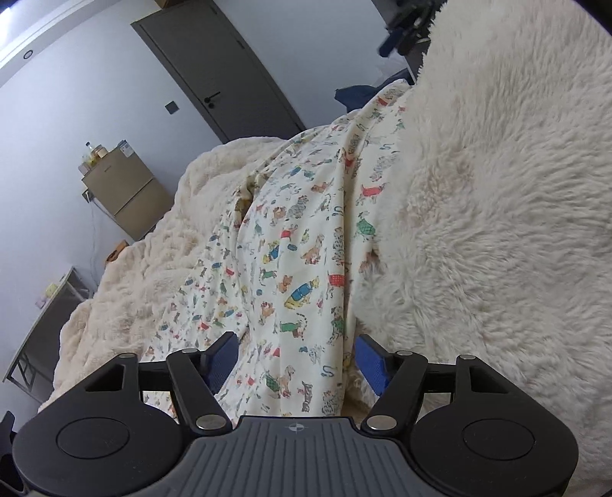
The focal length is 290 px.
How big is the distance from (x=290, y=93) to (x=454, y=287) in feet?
8.567

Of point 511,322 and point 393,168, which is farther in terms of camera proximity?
point 393,168

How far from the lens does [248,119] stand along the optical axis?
7.277 ft

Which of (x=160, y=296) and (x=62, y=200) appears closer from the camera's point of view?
(x=160, y=296)

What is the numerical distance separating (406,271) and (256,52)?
8.766ft

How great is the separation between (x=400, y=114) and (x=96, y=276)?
2.326 meters

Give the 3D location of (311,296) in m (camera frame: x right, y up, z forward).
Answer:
(0.011, -0.025, 0.219)

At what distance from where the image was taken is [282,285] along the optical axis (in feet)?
0.832

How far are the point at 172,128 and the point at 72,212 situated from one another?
102.9cm

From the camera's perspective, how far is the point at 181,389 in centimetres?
7.1

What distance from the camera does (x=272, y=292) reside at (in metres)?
0.299

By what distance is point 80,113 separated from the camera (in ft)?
4.808

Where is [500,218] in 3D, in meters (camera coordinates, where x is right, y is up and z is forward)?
(0.088, 0.020, 0.099)

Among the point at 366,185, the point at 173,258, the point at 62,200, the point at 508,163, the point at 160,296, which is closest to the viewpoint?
the point at 508,163

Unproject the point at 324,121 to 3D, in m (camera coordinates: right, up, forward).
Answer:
(0.246, 1.264, 2.285)

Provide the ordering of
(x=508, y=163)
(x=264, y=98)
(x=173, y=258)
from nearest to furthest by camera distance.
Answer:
(x=508, y=163)
(x=173, y=258)
(x=264, y=98)

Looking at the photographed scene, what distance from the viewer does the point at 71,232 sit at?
167.8cm

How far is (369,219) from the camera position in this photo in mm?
200

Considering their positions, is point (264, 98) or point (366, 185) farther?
point (264, 98)

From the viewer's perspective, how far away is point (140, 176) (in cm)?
156.2

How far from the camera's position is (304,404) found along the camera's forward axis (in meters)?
0.194

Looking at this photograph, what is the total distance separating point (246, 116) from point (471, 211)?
8.163 feet

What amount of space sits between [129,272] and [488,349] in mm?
1237
